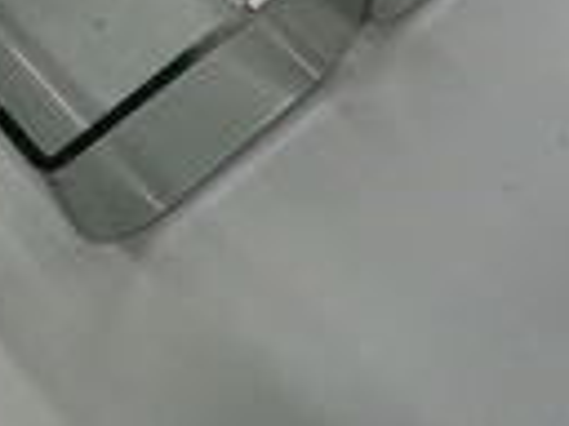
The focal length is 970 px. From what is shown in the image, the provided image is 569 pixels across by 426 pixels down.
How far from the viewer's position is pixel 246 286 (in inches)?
6.36

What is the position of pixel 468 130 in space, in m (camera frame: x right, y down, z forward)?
(0.032, -0.015, 0.172)

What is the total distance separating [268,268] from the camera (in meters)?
0.163

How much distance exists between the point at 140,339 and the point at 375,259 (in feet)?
0.134

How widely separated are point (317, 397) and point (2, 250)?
58mm

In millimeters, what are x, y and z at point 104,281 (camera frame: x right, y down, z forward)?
(-30, 11, 162)

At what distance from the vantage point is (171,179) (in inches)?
6.06

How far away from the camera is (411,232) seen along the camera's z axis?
16.5cm

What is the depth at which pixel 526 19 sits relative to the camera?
180 mm

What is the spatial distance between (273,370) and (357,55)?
0.195 feet

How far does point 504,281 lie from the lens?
16.3 centimetres

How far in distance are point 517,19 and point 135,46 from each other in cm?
7.1

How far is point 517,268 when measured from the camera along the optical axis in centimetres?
16.3

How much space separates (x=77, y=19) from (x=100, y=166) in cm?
5.9

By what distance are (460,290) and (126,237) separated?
56mm

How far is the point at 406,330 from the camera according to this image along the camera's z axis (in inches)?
6.29

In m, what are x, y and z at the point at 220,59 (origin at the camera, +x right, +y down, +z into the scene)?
(-0.009, -0.021, 0.130)

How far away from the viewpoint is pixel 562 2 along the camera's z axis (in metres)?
0.181
